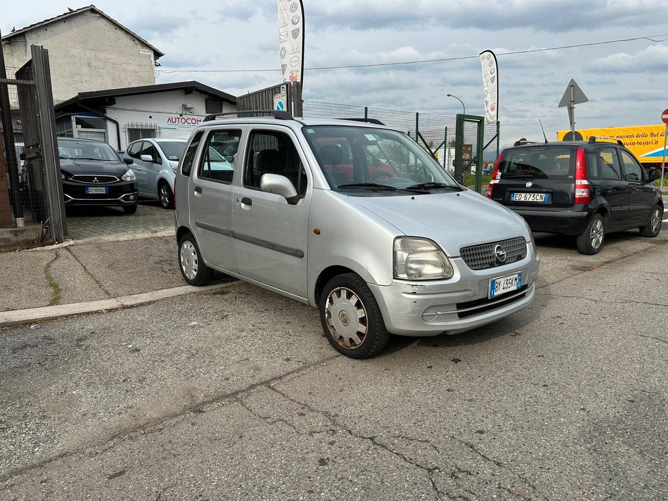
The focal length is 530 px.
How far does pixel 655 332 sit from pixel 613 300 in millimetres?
1045

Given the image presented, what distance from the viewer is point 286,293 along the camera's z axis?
14.9ft

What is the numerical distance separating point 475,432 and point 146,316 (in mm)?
3375

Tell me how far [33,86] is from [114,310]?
13.1 ft

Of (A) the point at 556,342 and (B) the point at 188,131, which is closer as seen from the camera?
(A) the point at 556,342

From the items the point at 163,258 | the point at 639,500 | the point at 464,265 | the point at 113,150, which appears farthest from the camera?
the point at 113,150

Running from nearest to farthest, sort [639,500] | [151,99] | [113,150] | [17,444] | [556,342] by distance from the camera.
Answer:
[639,500], [17,444], [556,342], [113,150], [151,99]

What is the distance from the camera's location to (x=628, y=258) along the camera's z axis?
7.94 m

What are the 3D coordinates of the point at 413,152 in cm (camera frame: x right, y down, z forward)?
(76, -95, 510)

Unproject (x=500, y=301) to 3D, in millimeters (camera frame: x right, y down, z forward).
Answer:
(1236, 378, 3934)

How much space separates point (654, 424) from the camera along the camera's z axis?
3.02 metres

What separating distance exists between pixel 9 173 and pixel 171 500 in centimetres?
725

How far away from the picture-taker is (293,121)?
15.1ft

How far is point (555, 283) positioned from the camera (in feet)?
20.8

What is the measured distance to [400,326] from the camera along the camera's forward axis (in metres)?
3.62

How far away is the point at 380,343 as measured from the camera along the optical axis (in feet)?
12.4

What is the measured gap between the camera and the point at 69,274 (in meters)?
6.34

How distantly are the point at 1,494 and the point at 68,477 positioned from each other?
0.28 metres

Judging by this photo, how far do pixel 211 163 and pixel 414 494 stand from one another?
155 inches

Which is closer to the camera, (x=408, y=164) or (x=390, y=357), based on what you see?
(x=390, y=357)

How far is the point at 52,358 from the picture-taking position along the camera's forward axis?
407 centimetres

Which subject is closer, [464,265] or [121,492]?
[121,492]

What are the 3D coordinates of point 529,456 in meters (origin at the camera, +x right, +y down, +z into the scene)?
(1.00, 1.06, 2.72)
